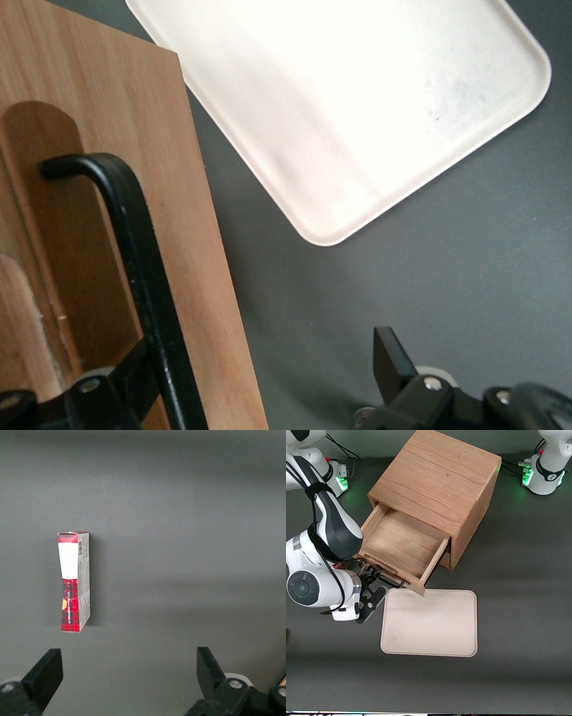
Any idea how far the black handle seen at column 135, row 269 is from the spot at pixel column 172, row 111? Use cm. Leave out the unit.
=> 11.7
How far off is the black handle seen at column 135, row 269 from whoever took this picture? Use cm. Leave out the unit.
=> 11.2
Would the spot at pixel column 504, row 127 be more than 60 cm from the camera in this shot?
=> no
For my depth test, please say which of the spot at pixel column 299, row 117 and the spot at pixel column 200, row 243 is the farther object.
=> spot at pixel column 299, row 117
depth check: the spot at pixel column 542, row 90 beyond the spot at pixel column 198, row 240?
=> yes
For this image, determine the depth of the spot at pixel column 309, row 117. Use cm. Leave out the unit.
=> 35.6
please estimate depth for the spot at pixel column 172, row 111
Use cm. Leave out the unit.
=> 19.8
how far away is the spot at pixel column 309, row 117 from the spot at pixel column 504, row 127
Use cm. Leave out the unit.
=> 18.0
